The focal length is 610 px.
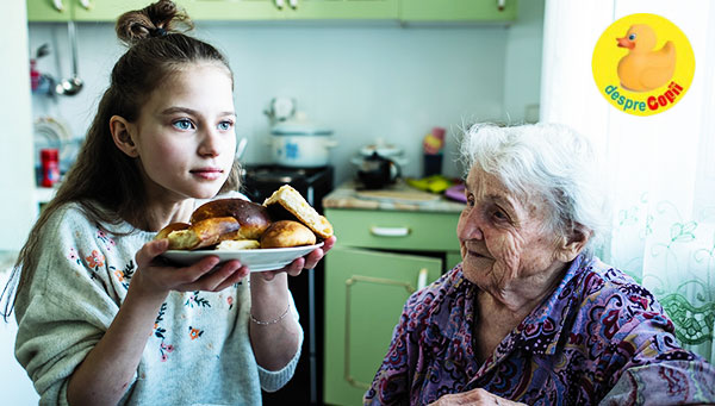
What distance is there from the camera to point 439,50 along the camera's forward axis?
2.90 meters

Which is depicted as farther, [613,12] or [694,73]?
[613,12]

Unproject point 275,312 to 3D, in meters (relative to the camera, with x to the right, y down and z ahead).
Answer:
(-0.16, 0.21, 1.15)

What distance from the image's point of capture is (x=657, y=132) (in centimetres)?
127

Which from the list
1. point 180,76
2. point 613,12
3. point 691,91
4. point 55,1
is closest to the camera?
point 180,76

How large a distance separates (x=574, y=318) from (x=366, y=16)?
1882mm

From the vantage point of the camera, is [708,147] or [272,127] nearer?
[708,147]

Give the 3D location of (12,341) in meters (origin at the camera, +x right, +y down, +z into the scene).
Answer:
(-0.91, 0.36, 1.59)

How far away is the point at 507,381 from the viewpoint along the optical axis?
1062 mm

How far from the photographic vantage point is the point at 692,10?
1.20m

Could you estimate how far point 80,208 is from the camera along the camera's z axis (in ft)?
3.53

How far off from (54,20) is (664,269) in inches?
107

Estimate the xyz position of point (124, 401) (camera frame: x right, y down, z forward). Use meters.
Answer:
(-0.42, 0.35, 1.08)

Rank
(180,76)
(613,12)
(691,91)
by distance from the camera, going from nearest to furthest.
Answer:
1. (180,76)
2. (691,91)
3. (613,12)

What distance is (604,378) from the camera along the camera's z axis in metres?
0.95

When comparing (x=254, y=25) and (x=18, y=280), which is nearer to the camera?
(x=18, y=280)

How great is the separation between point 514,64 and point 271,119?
121 cm

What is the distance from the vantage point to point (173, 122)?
97 centimetres

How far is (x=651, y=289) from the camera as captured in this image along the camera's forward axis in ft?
4.16

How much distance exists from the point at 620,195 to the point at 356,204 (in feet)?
3.79

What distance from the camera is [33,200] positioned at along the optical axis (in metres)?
2.43

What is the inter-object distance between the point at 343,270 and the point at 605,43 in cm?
140

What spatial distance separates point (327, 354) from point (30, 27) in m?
2.22
